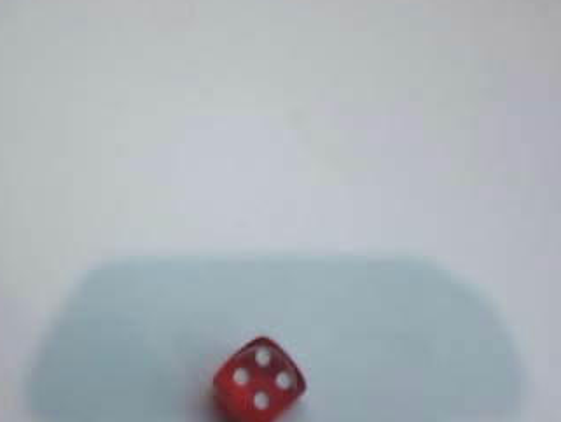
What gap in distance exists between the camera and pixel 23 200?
0.156 m

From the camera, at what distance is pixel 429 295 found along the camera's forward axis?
0.514 feet

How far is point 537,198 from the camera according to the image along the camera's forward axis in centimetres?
16.7

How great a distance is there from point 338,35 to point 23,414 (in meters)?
0.103

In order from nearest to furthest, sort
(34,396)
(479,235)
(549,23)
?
(34,396), (479,235), (549,23)

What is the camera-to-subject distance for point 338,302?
15.4 cm

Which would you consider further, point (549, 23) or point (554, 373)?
point (549, 23)

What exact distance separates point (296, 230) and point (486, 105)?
0.053 metres

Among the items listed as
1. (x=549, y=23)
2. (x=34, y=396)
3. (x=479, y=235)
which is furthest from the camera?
(x=549, y=23)

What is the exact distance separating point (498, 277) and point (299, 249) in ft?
0.128

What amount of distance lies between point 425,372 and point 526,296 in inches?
1.02

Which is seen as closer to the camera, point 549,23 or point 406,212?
point 406,212

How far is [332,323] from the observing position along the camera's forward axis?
0.500 feet

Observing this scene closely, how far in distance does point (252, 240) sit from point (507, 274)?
5.0 centimetres

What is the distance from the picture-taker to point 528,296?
0.158 metres

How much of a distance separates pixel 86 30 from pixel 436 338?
0.324ft

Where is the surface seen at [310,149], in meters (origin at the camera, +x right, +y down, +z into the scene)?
(0.006, -0.013, 0.167)

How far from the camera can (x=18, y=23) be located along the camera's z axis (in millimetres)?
173

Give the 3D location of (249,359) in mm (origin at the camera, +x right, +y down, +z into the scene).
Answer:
(-5, 25, 135)

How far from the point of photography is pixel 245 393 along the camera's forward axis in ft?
0.438

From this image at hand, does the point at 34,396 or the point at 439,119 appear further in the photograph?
the point at 439,119

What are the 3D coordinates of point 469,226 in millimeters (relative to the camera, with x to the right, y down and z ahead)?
(38, 3, 163)

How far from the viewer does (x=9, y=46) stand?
0.558ft
